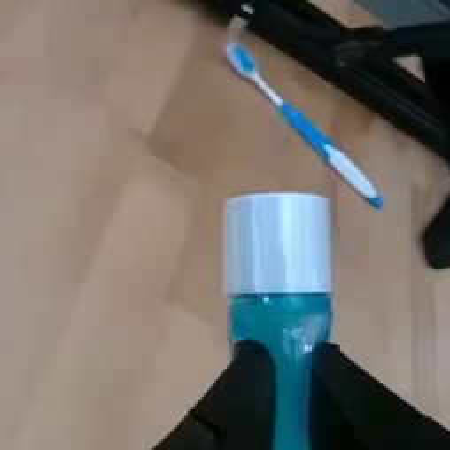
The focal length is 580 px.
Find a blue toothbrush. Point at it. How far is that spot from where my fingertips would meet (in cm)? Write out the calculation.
Where the fingertips would meet: at (285, 368), depth: about 11.0 cm
Blue toothbrush: at (240, 57), depth: about 48.3 cm
Forward = object depth - fingertip depth = 48.3 - 11.0 = 37.3 cm
Right of the fingertips: about -0.4 cm
Down from the fingertips: about -19.7 cm
Distance = sqrt(forward^2 + right^2 + down^2) = sqrt(37.3^2 + (-0.4)^2 + (-19.7)^2) = 42.2 cm
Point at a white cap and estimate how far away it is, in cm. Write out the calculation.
Location: (275, 224)
Edges: (224, 245), (328, 241)
Apparent size = sqrt((328 - 224)^2 + (245 - 241)^2) = 104 px
Actual size: about 2.0 cm
Depth = focal length * actual size / apparent size = 580 * 2.0 / 104 = 11.2 cm
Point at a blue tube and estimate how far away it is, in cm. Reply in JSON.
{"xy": [284, 321], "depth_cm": 10.3}
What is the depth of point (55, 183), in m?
0.33
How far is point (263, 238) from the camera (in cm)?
10.9
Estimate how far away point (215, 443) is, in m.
0.07
